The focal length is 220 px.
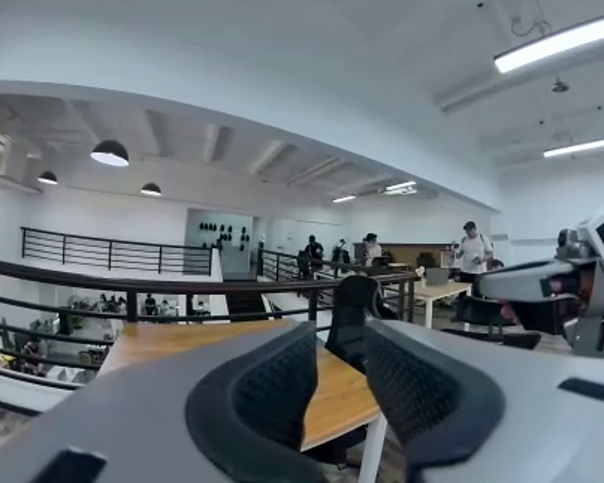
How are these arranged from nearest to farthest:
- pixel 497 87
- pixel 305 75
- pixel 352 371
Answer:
pixel 352 371
pixel 305 75
pixel 497 87

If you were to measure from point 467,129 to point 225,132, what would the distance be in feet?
16.802

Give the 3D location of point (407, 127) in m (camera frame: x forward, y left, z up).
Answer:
(2.415, -1.304, 1.436)

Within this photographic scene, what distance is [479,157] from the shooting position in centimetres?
345.2

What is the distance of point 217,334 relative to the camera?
123.4 cm

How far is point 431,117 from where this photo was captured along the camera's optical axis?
2685mm

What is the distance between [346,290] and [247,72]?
1.775 metres

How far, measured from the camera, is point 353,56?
2.021 metres

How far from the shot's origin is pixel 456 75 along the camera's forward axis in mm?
2180

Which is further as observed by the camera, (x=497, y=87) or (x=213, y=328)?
(x=497, y=87)

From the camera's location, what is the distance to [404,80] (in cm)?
240.7

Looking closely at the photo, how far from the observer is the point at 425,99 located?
2.624 meters

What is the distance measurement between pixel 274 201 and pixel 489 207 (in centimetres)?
577.3

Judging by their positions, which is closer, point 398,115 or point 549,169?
point 398,115

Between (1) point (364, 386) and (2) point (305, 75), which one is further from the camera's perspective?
(2) point (305, 75)

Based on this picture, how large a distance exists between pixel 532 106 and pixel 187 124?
6.615 meters

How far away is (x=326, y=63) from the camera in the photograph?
186.3 cm

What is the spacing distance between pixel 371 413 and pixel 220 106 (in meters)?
1.907

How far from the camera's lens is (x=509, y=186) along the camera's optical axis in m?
3.821

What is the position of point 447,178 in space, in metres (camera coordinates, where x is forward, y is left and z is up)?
(2.789, -2.126, 0.903)

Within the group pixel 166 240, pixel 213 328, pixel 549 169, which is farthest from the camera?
pixel 166 240

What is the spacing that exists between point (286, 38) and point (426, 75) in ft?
6.906

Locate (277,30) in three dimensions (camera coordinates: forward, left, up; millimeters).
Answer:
(1600, 311, 1938)
